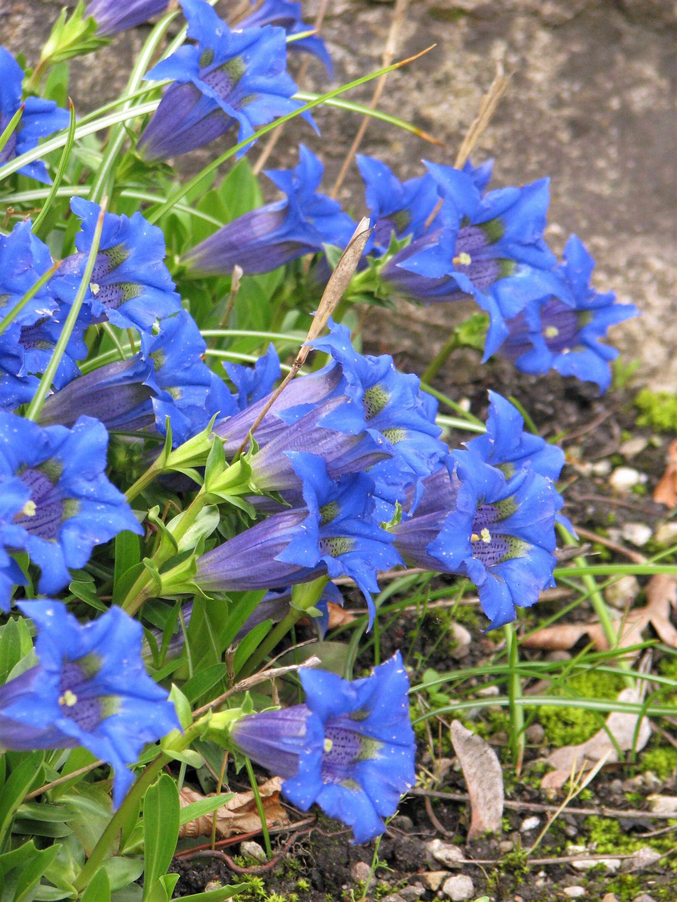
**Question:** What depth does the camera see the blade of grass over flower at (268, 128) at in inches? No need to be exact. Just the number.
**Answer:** 15

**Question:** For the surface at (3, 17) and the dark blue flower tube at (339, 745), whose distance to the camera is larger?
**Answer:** surface at (3, 17)

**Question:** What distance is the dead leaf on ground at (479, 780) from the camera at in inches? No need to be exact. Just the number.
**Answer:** 16

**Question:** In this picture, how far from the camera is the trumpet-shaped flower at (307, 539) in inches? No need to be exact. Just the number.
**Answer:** 12

